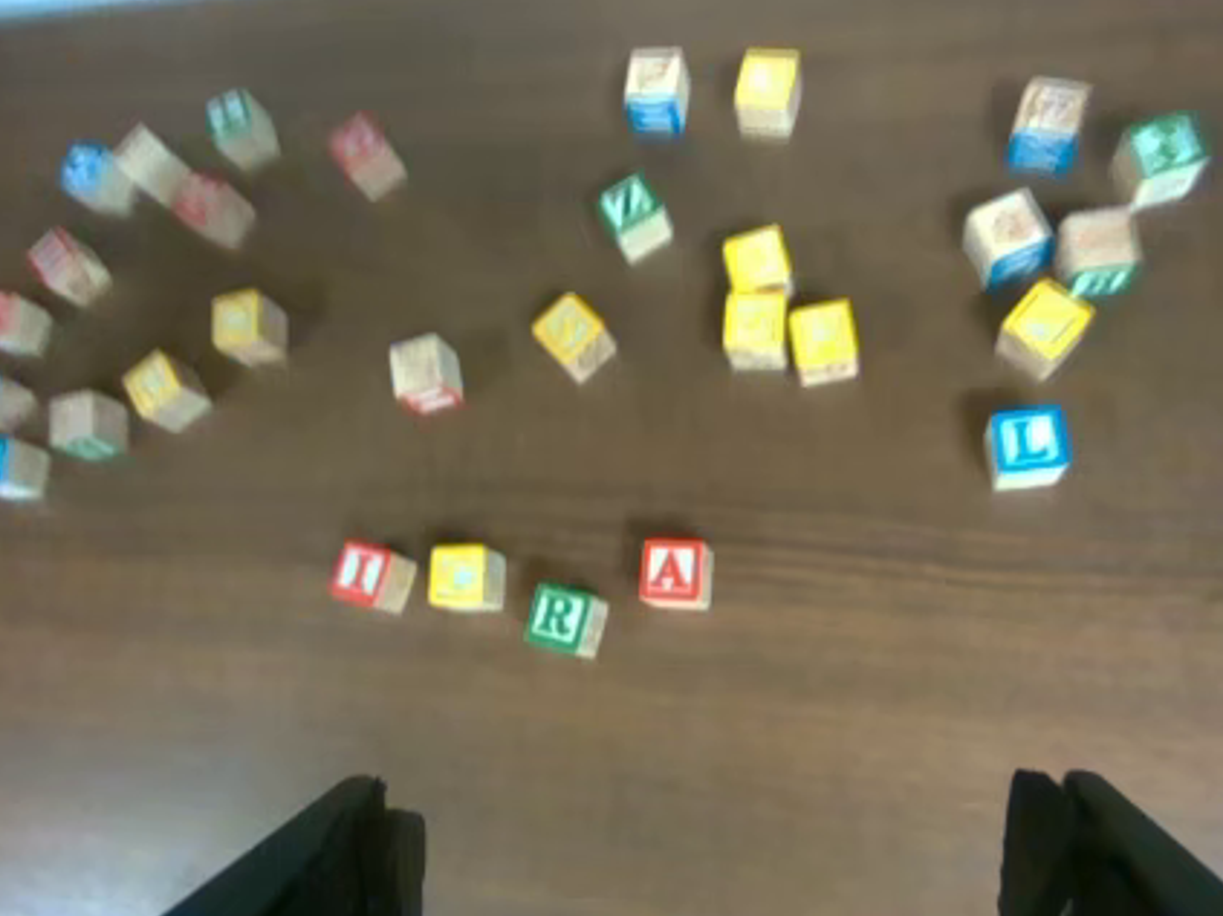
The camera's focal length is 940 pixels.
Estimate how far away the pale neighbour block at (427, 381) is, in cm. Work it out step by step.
Real span ≈ 4.2 cm
Opposite edges: (414, 338), (436, 410)
Apparent span = √((436 - 414)² + (410 - 338)²) = 75 px
Depth = focal length · real span / apparent span = 940 · 4.2 / 75 = 52.6 cm
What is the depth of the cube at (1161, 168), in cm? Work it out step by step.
Real span ≈ 4.4 cm
Opposite edges: (1146, 121), (1173, 201)
Apparent span = √((1173 - 1146)² + (201 - 121)²) = 84 px
Depth = focal length · real span / apparent span = 940 · 4.4 / 84 = 49.2 cm
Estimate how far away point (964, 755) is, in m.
0.442
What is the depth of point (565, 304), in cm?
51.7
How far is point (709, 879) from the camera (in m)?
0.453
